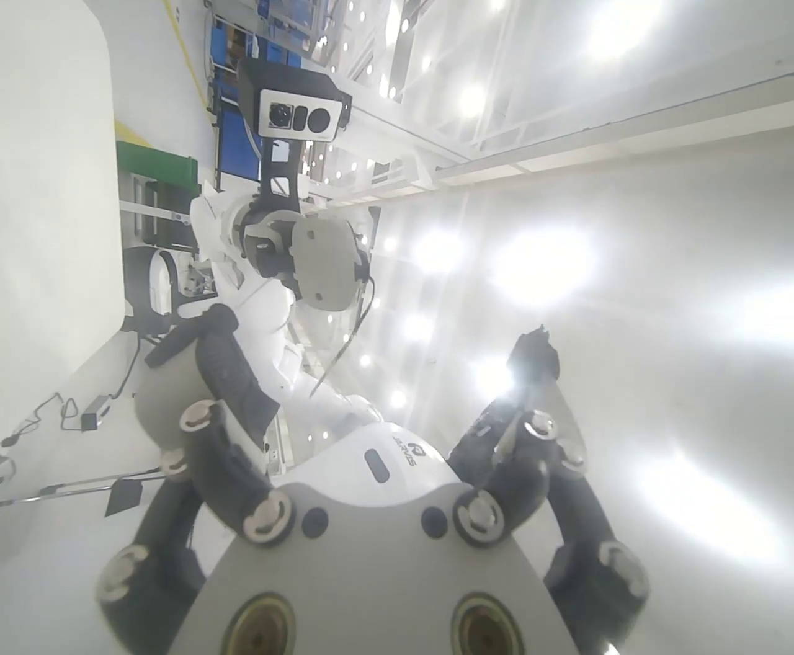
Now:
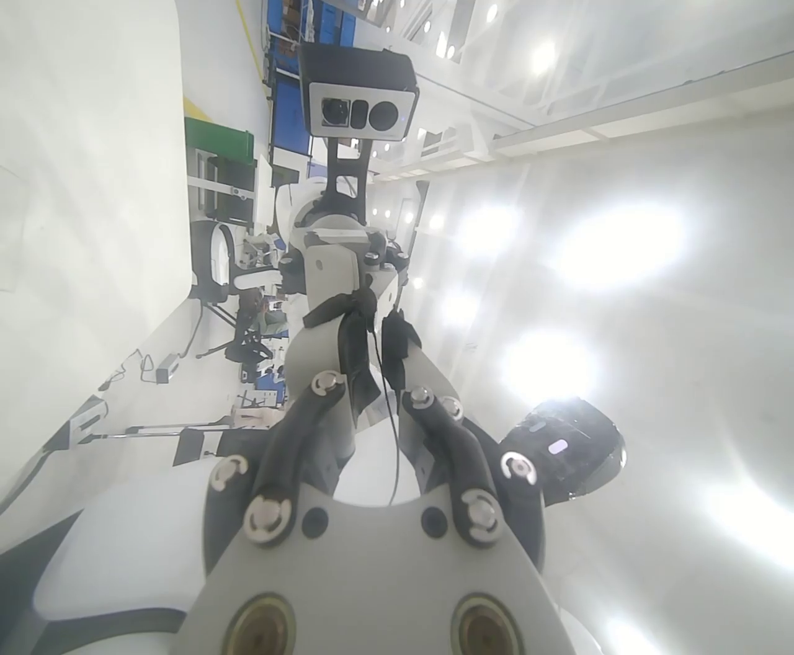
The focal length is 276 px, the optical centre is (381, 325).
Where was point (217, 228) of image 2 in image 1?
[157, 254]
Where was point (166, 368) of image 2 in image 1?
[94, 412]
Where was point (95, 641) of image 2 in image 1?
out of view
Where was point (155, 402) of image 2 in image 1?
[79, 454]
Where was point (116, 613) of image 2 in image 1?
out of view
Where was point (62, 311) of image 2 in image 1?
out of view
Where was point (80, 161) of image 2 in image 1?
out of view
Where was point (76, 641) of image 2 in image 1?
out of view
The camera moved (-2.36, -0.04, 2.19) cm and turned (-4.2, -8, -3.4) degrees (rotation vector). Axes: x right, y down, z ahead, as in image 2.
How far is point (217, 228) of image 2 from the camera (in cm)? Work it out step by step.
Match in image 1: (157, 254)
Lens distortion: small
Corrected for the turn = (157, 254) rotated by (4.2, 8, 3.4) degrees = (215, 229)
Shift in x = 215 − 217 = -2 px, too small to triangulate
Depth ≈ 229.9 cm
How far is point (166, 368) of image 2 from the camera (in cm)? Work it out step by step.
Match in image 1: (94, 412)
Lens distortion: small
Corrected for the turn = (94, 412) rotated by (4.2, 8, 3.4) degrees = (165, 368)
Shift in x = 165 − 166 = -1 px, too small to triangulate
Depth ≈ 211.2 cm
